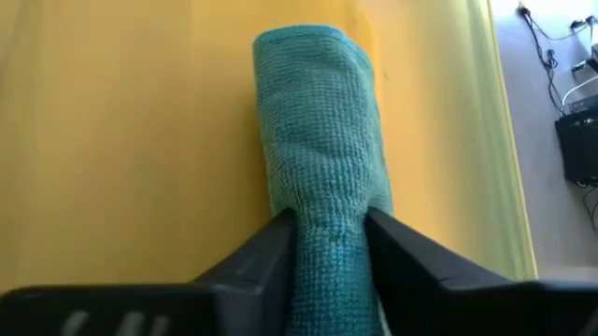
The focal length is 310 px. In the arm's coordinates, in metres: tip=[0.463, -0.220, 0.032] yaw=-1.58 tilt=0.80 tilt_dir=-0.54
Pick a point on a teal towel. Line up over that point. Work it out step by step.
Teal towel: pixel (321, 140)
Where the gripper would land: (330, 221)
Gap right in the image ≈ -0.013 m
Gap up in the image ≈ 0.023 m
Image right, in the arm's axes = (cos(yaw), sin(yaw)) = (cos(-1.58), sin(-1.58)) = (-0.009, -1.000)
Image up, in the arm's axes = (-sin(yaw), cos(yaw)) = (1.000, -0.009)
Move = gap right × image right + gap up × image up = -0.013 × (-0.009, -1.000) + 0.023 × (1.000, -0.009) = (0.023, 0.013) m
Goal = tip + move = (0.463, -0.220) + (0.023, 0.013) = (0.486, -0.207) m
Distance to move = √(0.023² + 0.013²) = 0.026 m
Lined up already (within 0.02 m)? 0.026 ≥ 0.02, so no
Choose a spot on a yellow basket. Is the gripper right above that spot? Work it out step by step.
Yellow basket: pixel (131, 140)
Where the gripper would land: (330, 221)
Gap right in the image ≈ -0.068 m
Gap up in the image ≈ 0.030 m
Image right, in the arm's axes = (cos(yaw), sin(yaw)) = (cos(-1.58), sin(-1.58)) = (-0.009, -1.000)
Image up, in the arm's axes = (-sin(yaw), cos(yaw)) = (1.000, -0.009)
Move = gap right × image right + gap up × image up = -0.068 × (-0.009, -1.000) + 0.030 × (1.000, -0.009) = (0.031, 0.068) m
Goal = tip + move = (0.463, -0.220) + (0.031, 0.068) = (0.494, -0.152) m
Distance to move = √(0.031² + 0.068²) = 0.075 m
Lined up (within 0.02 m)? 0.075 ≥ 0.02, so no
